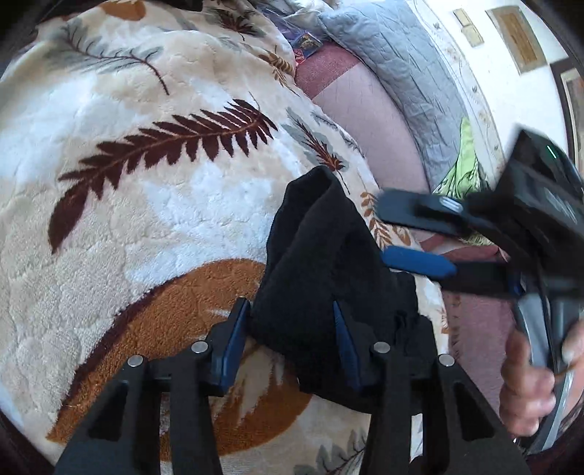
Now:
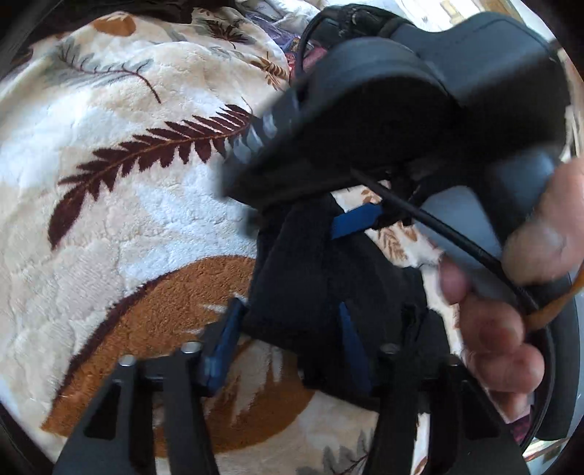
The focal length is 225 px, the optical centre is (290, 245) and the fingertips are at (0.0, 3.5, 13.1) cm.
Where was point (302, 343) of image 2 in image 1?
[303, 346]
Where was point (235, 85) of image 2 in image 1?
[243, 79]
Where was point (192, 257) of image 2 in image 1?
[199, 260]
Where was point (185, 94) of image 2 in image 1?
[194, 87]
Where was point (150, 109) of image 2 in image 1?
[158, 101]
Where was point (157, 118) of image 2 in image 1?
[165, 111]
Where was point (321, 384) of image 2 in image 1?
[317, 389]
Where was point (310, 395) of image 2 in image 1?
[308, 398]
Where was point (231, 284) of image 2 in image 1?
[237, 288]
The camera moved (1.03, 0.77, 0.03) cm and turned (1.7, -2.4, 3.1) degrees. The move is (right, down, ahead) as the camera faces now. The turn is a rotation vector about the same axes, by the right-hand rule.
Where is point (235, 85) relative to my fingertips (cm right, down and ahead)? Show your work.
Same point in image 1: (243, 79)
Lens distortion: noticeable, but triangulation still works here
With the camera's turn undone = (243, 79) rotated by (-1.7, 2.4, -3.1) degrees = (245, 93)
Shift in x = 245 - 235 = 10 px
Pixels from centre = 245 - 290 = -45 px
Depth = (focal length * move right - pixels from centre * move ahead) / shift = (225 * 1.03 - (-45) * 0.03) / 10 = (231.75 - (-1.35)) / 10 = 233.1 / 10 = 23.3 cm
Right of the camera: about -7.2 cm
Down from the camera: about -20.8 cm
Offset = (right, down, depth) - fingertips = (-7.2, -20.8, 23.3) - (0.0, 3.5, 13.1) = (-7.2, -24.3, 10.2) cm
Would closing now pinch that exact spot? no
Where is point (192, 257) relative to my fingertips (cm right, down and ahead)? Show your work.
Same point in image 1: (199, 260)
Lens distortion: too large to triangulate
Depth: about 11.2 cm
Right of the camera: about -5.3 cm
Down from the camera: about 0.6 cm
Offset = (right, down, depth) - fingertips = (-5.3, 0.6, 11.2) - (0.0, 3.5, 13.1) = (-5.3, -2.9, -1.9) cm
Would closing now pinch that exact spot? no
